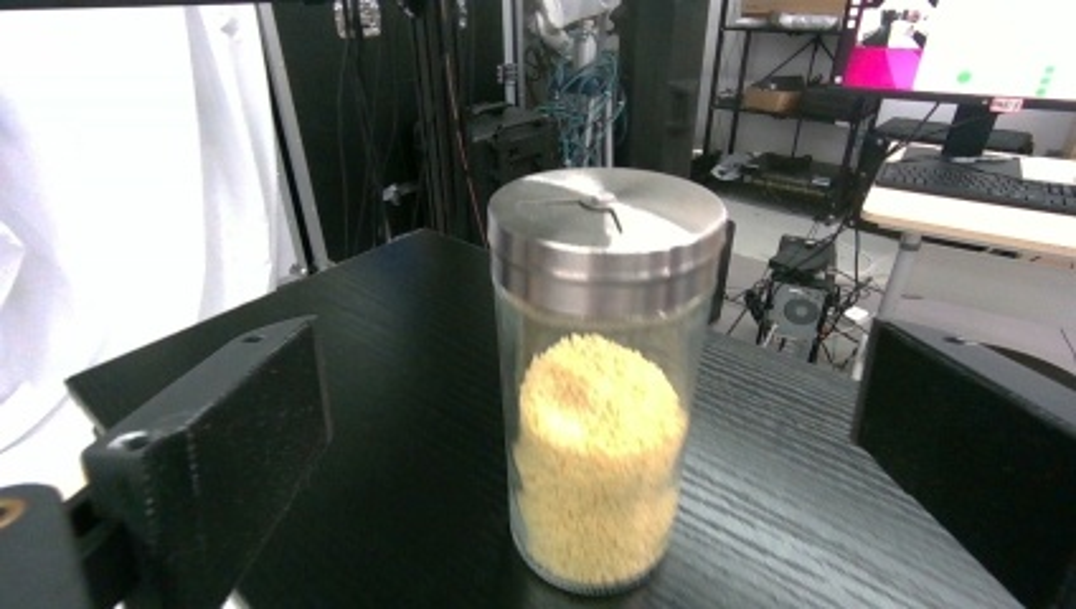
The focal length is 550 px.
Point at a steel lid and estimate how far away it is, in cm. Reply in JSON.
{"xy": [607, 234], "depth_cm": 10.3}
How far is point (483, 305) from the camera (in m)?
0.275
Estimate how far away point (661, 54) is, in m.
2.090
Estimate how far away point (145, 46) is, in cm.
133.3
